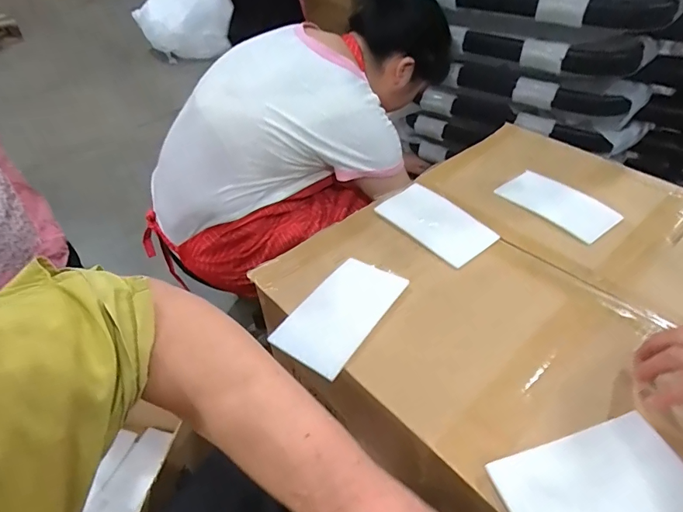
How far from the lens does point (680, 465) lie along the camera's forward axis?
32.1 centimetres

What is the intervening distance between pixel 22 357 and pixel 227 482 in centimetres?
34.9

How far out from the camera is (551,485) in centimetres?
31.6

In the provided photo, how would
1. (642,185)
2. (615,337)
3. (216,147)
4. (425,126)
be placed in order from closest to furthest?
(615,337) < (642,185) < (216,147) < (425,126)

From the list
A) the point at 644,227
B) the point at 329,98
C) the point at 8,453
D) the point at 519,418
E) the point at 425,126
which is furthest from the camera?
the point at 425,126

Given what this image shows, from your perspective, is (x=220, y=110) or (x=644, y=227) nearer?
(x=644, y=227)

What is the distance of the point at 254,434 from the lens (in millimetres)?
236

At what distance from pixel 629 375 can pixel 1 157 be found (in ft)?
3.07

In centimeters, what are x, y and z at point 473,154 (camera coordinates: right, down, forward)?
(20.6, -15.8, 67.8)

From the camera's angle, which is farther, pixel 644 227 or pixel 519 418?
pixel 644 227

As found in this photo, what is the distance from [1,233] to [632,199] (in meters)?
0.96

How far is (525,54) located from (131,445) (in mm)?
1129

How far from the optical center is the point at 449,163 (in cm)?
66.4

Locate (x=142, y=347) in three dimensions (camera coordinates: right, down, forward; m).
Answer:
(-0.116, 0.053, 0.253)

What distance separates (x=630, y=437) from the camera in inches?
13.30

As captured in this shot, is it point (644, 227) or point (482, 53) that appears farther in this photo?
point (482, 53)

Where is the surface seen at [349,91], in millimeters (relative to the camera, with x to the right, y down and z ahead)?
(14, -281, 743)

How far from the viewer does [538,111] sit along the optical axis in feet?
3.17

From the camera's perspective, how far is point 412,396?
38.2 centimetres

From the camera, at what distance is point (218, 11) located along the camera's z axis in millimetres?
2106

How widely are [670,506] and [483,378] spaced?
0.490 ft

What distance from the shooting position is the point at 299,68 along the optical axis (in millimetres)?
746

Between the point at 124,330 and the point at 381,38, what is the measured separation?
0.72 m
